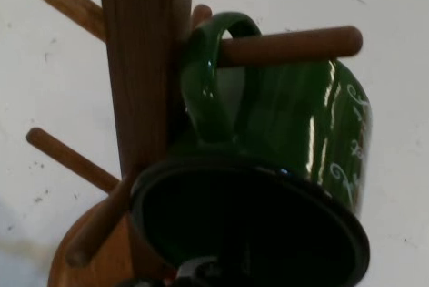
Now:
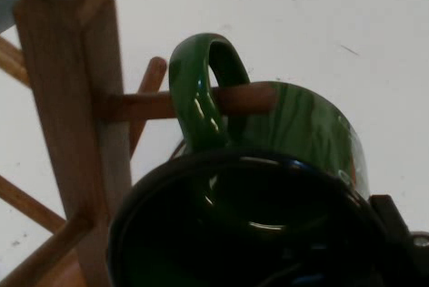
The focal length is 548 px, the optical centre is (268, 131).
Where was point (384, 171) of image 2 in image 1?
[398, 119]
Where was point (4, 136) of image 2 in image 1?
[14, 93]
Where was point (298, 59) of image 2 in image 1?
[306, 8]
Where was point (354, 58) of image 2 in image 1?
[363, 6]
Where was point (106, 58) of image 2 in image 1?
[184, 4]
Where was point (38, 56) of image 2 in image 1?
[119, 3]
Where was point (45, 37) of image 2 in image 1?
out of view
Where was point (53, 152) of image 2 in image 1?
[118, 104]
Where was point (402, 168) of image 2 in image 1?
[415, 115]
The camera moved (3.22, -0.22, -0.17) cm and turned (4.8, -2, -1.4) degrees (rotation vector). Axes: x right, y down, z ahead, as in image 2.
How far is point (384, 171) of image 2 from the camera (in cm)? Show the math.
Match in image 1: (398, 119)
Lens distortion: small
With the camera's turn undone = (398, 119) rotated by (-4.8, 2, 1.4) degrees = (418, 169)
Parallax in x = 418 − 384 = 34 px
Pixels from centre = 418 − 268 = 150 px
Depth = (focal length × move right − pixels from centre × move ahead) / parallax = (548 × 3.22 − 150 × (-0.17)) / 34 = (1764.56 − (-25.5)) / 34 = 1790.06 / 34 = 52.6 cm
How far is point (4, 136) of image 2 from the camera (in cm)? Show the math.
Match in image 1: (14, 93)
Lens distortion: small
With the camera's turn undone = (14, 93) rotated by (-4.8, 2, 1.4) degrees = (38, 133)
Parallax in x = 38 − 4 = 34 px
Pixels from centre = 38 − 268 = -230 px
Depth = (focal length × move right − pixels from centre × move ahead) / parallax = (548 × 3.22 − (-230) × (-0.17)) / 34 = (1764.56 − 39.1) / 34 = 1725.46 / 34 = 50.7 cm
